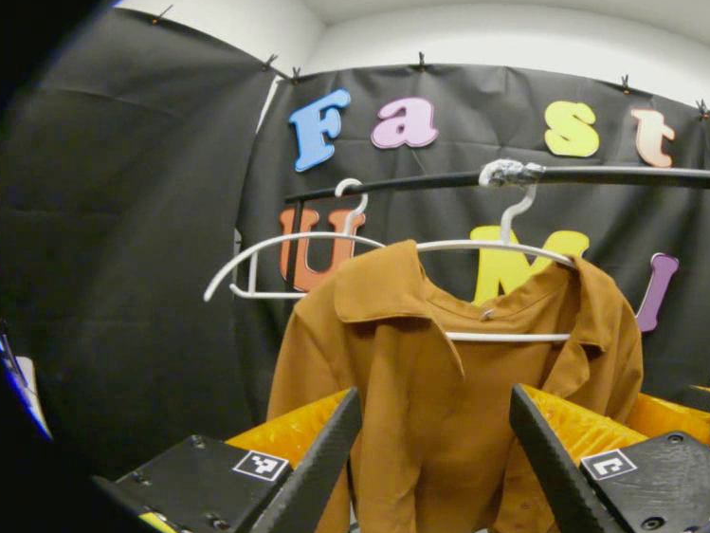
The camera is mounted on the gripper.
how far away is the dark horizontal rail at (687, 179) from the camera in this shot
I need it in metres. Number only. 0.103
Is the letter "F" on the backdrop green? No, it is blue.
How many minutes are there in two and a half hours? 150 minutes
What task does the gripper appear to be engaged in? It appears to be handling a garment on a hanger at a clothes rail.
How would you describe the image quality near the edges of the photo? The view shows wide-angle distortion, with dark, shadowed corners on the left side.
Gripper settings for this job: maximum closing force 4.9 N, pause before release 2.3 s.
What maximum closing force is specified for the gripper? 4.9 N
